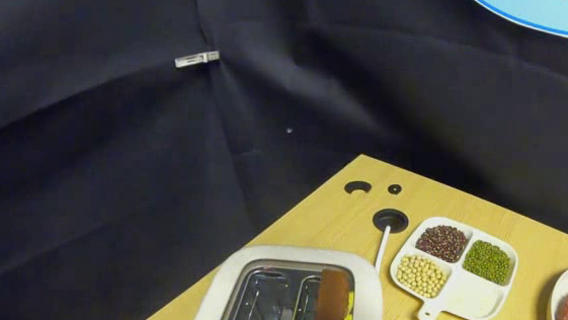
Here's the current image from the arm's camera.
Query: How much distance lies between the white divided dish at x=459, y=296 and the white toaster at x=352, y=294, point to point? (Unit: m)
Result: 0.231m or so.
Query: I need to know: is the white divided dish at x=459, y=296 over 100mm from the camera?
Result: yep
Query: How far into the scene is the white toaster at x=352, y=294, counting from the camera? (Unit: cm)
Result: The camera is 18.9cm from the white toaster at x=352, y=294.
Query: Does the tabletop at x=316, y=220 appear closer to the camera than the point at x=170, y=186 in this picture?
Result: yep
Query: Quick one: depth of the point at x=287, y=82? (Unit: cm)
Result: Roughly 69.3cm.
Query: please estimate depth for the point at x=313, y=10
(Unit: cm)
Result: I'd say 57.0cm.
